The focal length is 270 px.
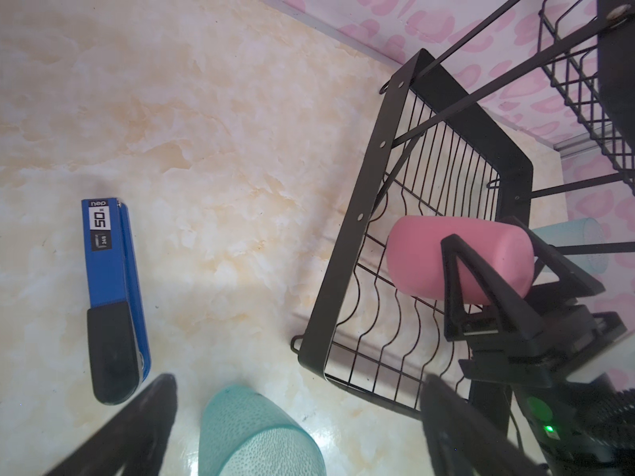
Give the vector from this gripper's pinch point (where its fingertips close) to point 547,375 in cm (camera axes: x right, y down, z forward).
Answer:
(14.8, 2.8, 8.2)

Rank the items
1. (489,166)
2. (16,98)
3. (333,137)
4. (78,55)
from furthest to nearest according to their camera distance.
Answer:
(489,166) → (333,137) → (78,55) → (16,98)

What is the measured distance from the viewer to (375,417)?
34.0 cm

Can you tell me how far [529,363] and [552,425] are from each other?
0.183 ft

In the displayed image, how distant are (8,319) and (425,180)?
501 mm

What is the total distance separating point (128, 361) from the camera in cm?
17.6

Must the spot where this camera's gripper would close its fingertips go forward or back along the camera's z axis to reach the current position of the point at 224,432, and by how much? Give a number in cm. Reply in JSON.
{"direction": "forward", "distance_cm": 7.9}

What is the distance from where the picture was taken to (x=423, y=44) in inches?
17.78

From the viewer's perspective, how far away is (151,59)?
26.2 cm

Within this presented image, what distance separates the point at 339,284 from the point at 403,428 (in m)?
0.23

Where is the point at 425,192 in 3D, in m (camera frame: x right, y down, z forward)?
(0.167, -0.066, 0.434)

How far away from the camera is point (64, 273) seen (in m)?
0.20

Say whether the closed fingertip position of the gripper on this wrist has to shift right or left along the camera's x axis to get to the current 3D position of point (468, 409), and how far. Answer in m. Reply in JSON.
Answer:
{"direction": "right", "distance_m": 0.050}

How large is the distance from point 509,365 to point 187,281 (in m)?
0.27

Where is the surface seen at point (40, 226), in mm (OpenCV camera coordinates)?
(-230, -9, 201)

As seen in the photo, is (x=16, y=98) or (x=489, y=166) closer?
(x=16, y=98)

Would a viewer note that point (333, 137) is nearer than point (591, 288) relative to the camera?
No

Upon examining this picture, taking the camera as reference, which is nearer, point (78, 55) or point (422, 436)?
point (78, 55)

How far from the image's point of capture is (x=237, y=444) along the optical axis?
0.16 metres

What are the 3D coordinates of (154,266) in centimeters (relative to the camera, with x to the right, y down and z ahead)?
(-15.5, 2.5, 23.9)

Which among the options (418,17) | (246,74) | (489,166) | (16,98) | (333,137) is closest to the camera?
(16,98)

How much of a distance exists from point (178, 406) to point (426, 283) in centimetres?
25.3

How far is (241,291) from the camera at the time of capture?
0.28 m

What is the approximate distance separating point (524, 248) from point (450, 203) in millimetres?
248

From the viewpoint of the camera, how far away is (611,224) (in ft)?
2.17

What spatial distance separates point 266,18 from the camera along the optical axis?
0.34 meters

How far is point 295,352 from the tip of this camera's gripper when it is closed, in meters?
0.21
